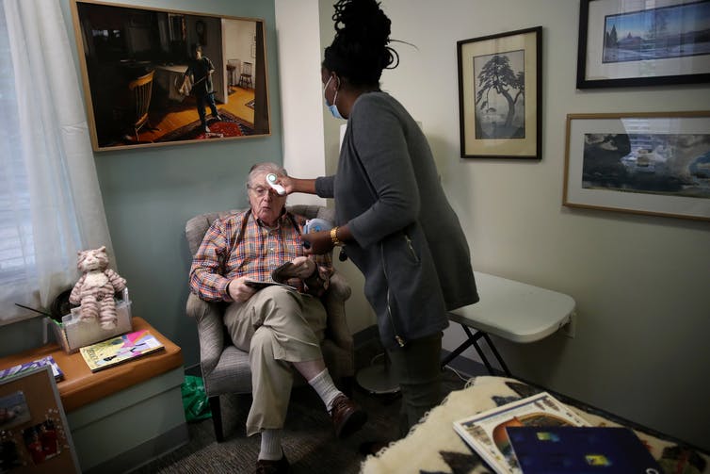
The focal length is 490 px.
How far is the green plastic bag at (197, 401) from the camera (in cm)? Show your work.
Endpoints: (191, 374), (199, 421)
Actual size ≈ 22.2 cm
Size in pixels = sqrt((199 - 191)^2 + (421 - 374)^2) = 48 px
Distance from the camera = focal length * actual size / size in pixels = 490 * 22.2 / 48 = 226.6 cm
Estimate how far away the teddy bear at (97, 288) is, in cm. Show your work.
Endpoints: (104, 245), (87, 320)
Actual size ≈ 31.2 cm
Size in pixels = sqrt((104 - 87)^2 + (320 - 245)^2) = 77 px
Distance from the camera = focal length * actual size / size in pixels = 490 * 31.2 / 77 = 198.5 cm
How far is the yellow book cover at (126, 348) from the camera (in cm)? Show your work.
Endpoints: (84, 361), (157, 338)
Actual size ≈ 30.6 cm
Size in pixels = sqrt((157 - 84)^2 + (361 - 338)^2) = 77 px
Distance from the camera = focal length * actual size / size in pixels = 490 * 30.6 / 77 = 194.7 cm
